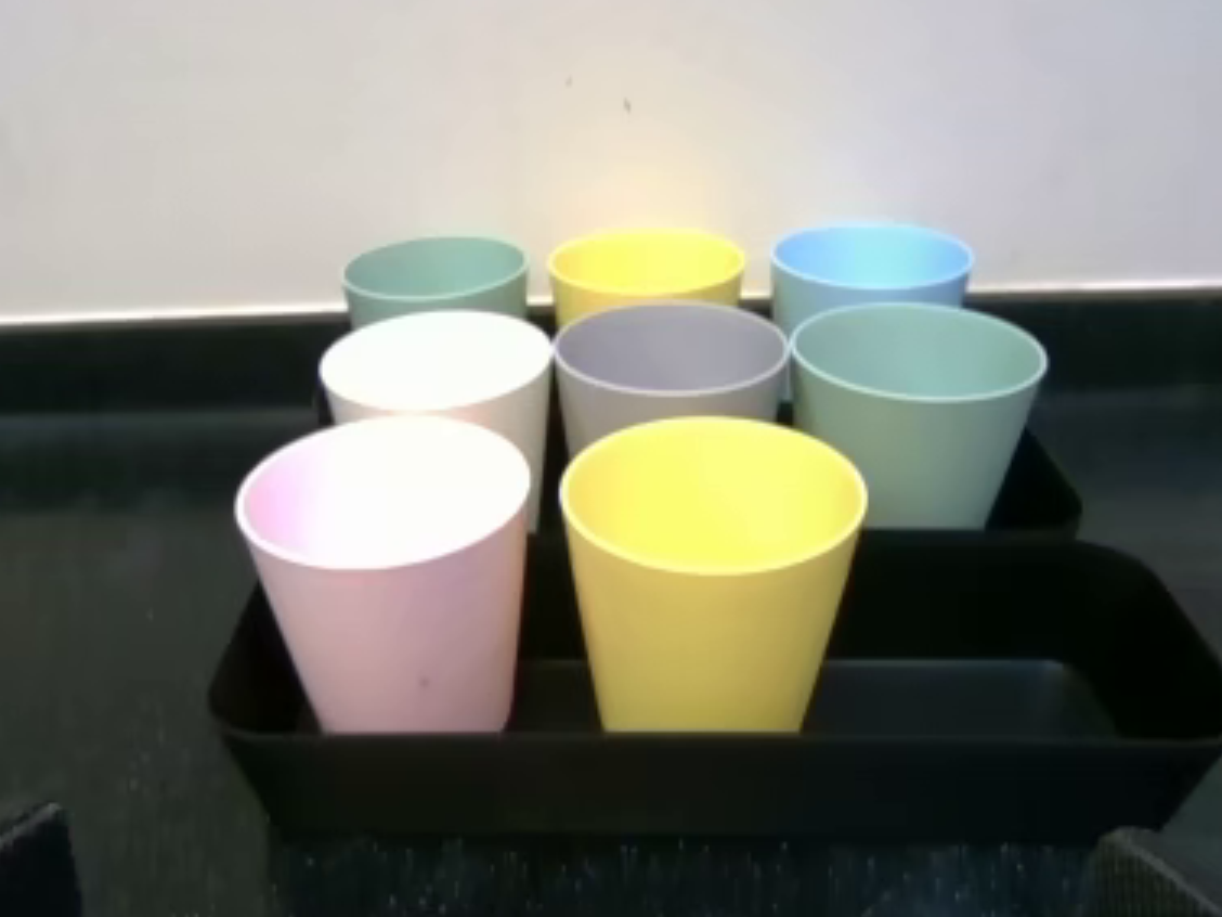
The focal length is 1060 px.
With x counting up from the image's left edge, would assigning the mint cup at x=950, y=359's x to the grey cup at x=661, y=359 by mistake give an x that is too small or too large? too large
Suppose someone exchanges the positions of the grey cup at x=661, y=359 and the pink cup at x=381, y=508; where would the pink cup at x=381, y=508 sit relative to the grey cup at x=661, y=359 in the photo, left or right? right
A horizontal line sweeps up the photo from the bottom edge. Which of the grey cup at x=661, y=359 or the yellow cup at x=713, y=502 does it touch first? the yellow cup
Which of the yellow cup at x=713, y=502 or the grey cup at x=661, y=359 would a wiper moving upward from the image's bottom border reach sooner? the yellow cup
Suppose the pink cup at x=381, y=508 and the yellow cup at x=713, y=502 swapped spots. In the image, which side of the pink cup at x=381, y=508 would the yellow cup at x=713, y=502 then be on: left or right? left
